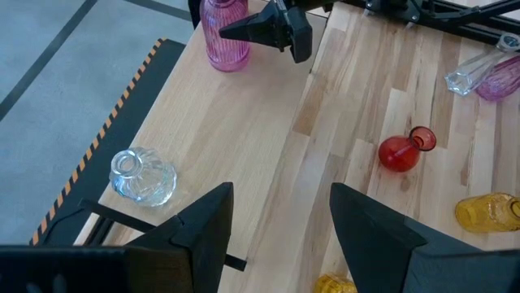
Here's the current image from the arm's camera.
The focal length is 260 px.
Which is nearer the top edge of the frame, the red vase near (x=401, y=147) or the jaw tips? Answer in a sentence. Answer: The red vase near (x=401, y=147) is closer to the top edge than the jaw tips.
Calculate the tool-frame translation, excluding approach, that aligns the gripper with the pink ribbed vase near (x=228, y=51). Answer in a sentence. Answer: Move the gripper 57 millimeters to the left and 57 millimeters up.
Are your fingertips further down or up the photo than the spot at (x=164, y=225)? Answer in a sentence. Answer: The fingertips are further up in the photo.
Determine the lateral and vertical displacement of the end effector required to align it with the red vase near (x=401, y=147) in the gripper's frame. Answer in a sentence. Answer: To center the red vase near (x=401, y=147) on the tool axis, the gripper moves 230 millimeters to the right and 96 millimeters down.
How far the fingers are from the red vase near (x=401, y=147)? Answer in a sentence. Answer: I'd put it at 412 millimeters.
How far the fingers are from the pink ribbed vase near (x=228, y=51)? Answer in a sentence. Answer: I'd put it at 304 millimeters.
